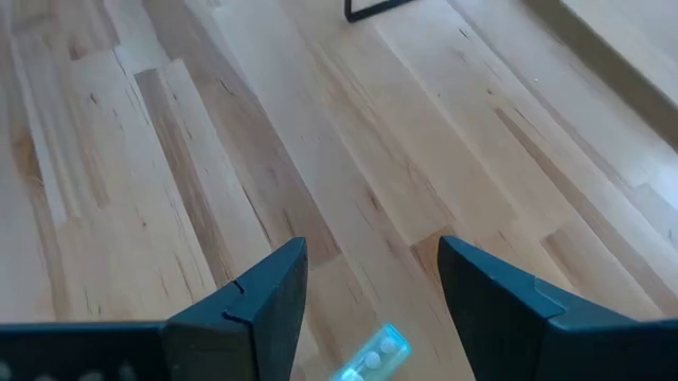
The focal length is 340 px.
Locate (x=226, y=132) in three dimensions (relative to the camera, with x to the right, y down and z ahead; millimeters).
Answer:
(-100, -48, 285)

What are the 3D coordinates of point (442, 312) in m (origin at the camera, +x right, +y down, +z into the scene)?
(0.066, 0.084, 0.236)

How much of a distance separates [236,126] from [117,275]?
0.463ft

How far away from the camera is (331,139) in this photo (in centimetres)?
28.7

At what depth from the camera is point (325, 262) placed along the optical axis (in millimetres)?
245

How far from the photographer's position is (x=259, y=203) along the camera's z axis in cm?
26.1

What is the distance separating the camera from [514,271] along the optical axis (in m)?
0.079

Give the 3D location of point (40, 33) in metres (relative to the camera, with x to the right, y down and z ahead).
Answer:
(-0.286, -0.147, 0.318)

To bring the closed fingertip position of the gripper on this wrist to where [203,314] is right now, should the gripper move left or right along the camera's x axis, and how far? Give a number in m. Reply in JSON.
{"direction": "left", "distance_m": 0.035}

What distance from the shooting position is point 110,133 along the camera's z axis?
280 mm

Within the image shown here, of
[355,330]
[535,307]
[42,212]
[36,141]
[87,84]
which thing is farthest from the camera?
[87,84]

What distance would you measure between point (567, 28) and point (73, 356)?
1.463ft

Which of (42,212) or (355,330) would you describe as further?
(42,212)

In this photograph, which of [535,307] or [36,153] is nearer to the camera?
[535,307]

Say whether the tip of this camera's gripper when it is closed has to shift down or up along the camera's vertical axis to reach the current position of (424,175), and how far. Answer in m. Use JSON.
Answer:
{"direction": "up", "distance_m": 0.031}

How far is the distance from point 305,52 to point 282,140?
0.098 metres

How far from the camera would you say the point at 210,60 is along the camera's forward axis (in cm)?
31.4

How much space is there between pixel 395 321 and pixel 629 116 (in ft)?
0.933

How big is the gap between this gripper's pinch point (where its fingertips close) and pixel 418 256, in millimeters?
150

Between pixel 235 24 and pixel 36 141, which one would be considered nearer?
pixel 36 141

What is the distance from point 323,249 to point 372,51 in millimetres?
196

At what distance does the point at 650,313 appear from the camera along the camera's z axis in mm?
242

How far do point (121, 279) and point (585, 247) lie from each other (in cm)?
33.8

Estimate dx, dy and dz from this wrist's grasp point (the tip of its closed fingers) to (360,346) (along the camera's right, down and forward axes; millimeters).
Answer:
(-1, 84, 115)

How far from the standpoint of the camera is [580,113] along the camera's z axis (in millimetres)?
308

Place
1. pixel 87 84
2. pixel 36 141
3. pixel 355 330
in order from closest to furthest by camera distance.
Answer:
pixel 355 330 → pixel 36 141 → pixel 87 84

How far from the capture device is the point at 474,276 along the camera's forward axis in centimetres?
8.2
